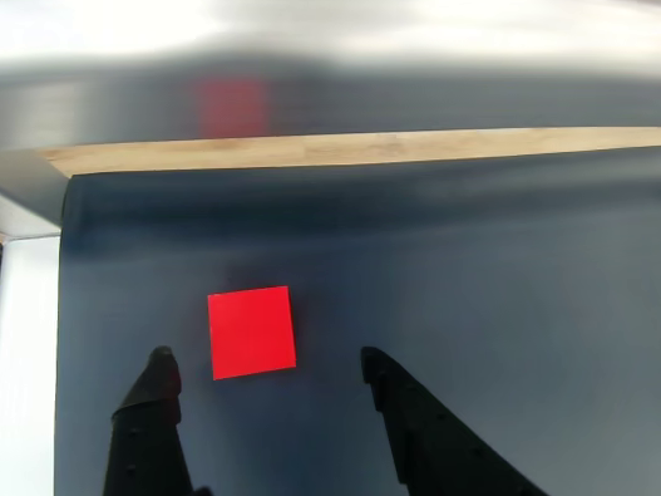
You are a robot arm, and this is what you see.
Q1. Between the silvery rail and the red cube, what's closest to the camera?
A1. Measured from the camera, the closer of the silvery rail and the red cube is the silvery rail.

Q2. Measure the width of the red cube from the image. Roughly is fine.
A2. In reality, the red cube is 3 centimetres wide.

Q3. what is distance between the red cube at (251, 330) and the silvery rail at (316, 60)
Roughly is fine.
A3. The 3D distance between the red cube and the silvery rail comes to 9 centimetres.

